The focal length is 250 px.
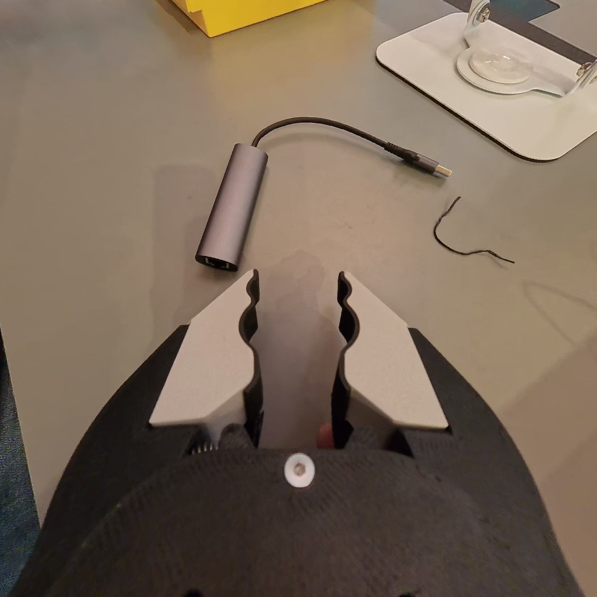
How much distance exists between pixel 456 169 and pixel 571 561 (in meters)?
0.258

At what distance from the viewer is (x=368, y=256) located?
0.608 feet

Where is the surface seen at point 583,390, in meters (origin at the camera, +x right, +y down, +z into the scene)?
(0.170, 0.055, 0.149)

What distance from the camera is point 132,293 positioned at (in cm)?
17.4

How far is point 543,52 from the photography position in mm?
282

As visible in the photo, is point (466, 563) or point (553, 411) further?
point (553, 411)

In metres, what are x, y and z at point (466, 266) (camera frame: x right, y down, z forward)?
(0.122, -0.023, 0.182)

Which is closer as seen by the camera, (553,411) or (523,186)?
(553,411)

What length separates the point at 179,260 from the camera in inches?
7.25

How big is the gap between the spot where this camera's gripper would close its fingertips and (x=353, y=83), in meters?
0.250

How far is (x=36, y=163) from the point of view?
221 millimetres

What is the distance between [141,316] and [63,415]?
68 millimetres

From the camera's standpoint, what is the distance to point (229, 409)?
0.217ft

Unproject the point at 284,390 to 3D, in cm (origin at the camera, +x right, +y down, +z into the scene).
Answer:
(-0.8, 5.5, 15.0)

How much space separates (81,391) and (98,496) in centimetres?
13.5

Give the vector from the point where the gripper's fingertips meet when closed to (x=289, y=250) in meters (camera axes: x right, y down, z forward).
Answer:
(-0.007, -0.022, 0.035)

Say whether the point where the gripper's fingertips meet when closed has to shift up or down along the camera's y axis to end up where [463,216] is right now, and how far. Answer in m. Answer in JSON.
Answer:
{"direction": "up", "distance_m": 0.051}

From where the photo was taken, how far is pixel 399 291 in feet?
0.573

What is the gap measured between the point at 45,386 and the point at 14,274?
0.299 feet

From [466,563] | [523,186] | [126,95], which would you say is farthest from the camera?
[126,95]

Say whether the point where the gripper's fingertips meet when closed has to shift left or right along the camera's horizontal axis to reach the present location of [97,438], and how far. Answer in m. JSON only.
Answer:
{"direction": "left", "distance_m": 0.047}

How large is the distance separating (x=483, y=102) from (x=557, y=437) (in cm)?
29.5

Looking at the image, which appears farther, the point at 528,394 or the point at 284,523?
the point at 528,394

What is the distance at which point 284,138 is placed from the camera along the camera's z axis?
23.5 cm

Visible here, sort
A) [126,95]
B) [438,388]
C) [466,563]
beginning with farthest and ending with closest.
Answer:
[126,95] → [438,388] → [466,563]

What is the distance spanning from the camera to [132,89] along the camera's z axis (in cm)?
26.2

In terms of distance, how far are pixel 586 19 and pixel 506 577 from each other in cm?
58.8
